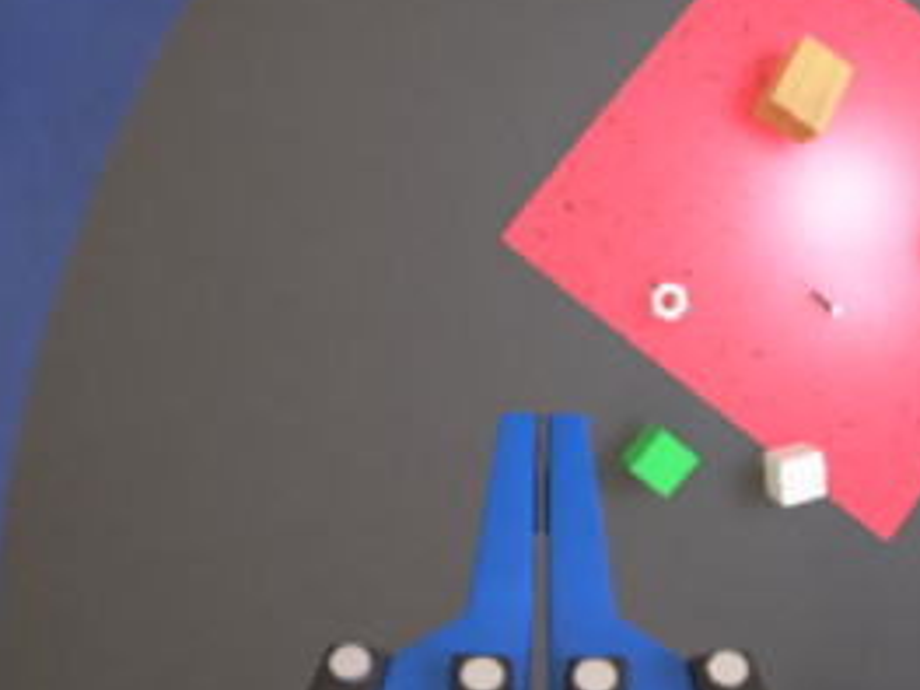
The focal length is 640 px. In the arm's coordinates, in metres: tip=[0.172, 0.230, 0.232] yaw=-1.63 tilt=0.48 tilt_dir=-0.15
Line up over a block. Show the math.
Block: pixel (795, 474)
Going straight down, the gripper lands at: (522, 335)
Gap right in the picture ≈ 0.168 m
Gap up in the picture ≈ -0.086 m
Picture right, in the arm's axes = (cos(yaw), sin(yaw)) = (cos(-1.63), sin(-1.63)) = (-0.059, -0.998)
Picture up, in the arm's axes = (-sin(yaw), cos(yaw)) = (0.998, -0.059)
Move = gap right * picture right + gap up * picture up = 0.168 * (-0.059, -0.998) + (-0.086) * (0.998, -0.059) = (-0.096, -0.163) m
New position = tip + move = (0.172, 0.230) + (-0.096, -0.163) = (0.076, 0.067) m
Length of the move = sqrt((-0.096)^2 + (-0.163)^2) = 0.189 m
Lined up before the move (within 0.02 m)? 0.189 >= 0.02, so no
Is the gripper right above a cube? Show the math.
Cube: pixel (659, 460)
Going straight down, the gripper lands at: (522, 335)
Gap right in the picture ≈ 0.080 m
Gap up in the picture ≈ -0.071 m
Picture right, in the arm's axes = (cos(yaw), sin(yaw)) = (cos(-1.63), sin(-1.63)) = (-0.059, -0.998)
Picture up, in the arm's axes = (-sin(yaw), cos(yaw)) = (0.998, -0.059)
Move = gap right * picture right + gap up * picture up = 0.080 * (-0.059, -0.998) + (-0.071) * (0.998, -0.059) = (-0.076, -0.076) m
New position = tip + move = (0.172, 0.230) + (-0.076, -0.076) = (0.096, 0.154) m
Length of the move = sqrt((-0.076)^2 + (-0.076)^2) = 0.107 m
Lined up (within 0.02 m)? 0.107 >= 0.02, so no
